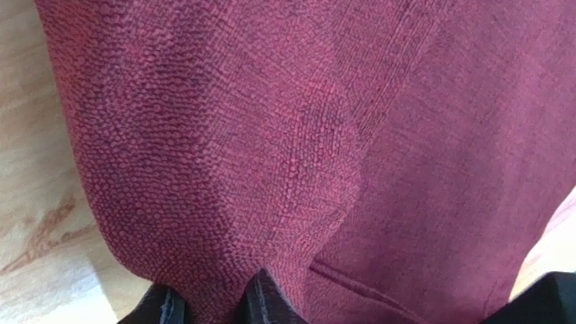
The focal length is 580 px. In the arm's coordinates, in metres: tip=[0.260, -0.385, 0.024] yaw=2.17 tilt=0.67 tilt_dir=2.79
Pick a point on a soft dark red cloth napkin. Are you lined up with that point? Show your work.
Soft dark red cloth napkin: pixel (360, 53)
Going straight down, the gripper lands at: (192, 255)
Gap right in the picture ≈ 0.048 m
Gap up in the picture ≈ 0.049 m
Picture right, in the arm's axes = (cos(yaw), sin(yaw)) = (cos(2.17), sin(2.17)) = (-0.564, 0.826)
Picture up, in the arm's axes = (-sin(yaw), cos(yaw)) = (-0.826, -0.564)
Move = gap right · picture right + gap up · picture up = 0.048 · (-0.564, 0.826) + 0.049 · (-0.826, -0.564) = (-0.068, 0.012) m
Target = tip + move = (0.260, -0.385) + (-0.068, 0.012) = (0.192, -0.373) m
Distance to move = √((-0.068)² + 0.012²) = 0.069 m
Lined up (within 0.02 m)? 0.069 ≥ 0.02, so no
